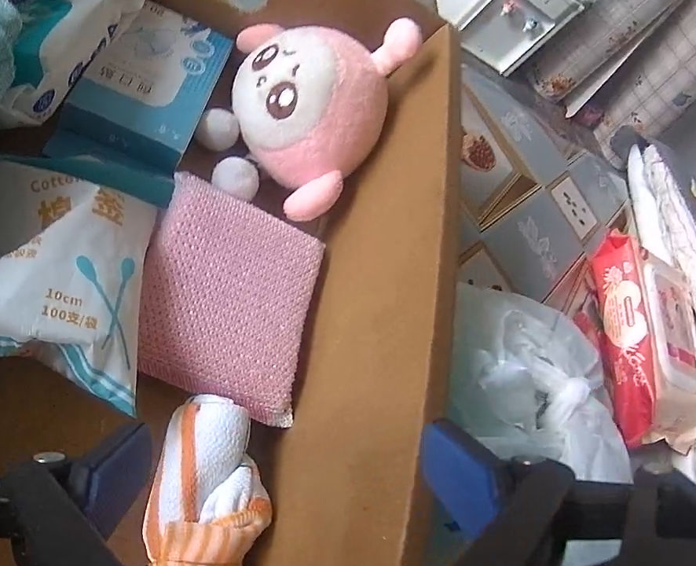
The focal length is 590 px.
deeper of the spot at pixel (386,478) and the spot at pixel (319,288): the spot at pixel (319,288)
range the spot at pixel (651,148) to the spot at pixel (126,60): 22.8 inches
real distance the spot at pixel (273,149) to the spot at pixel (319,288): 2.9 inches
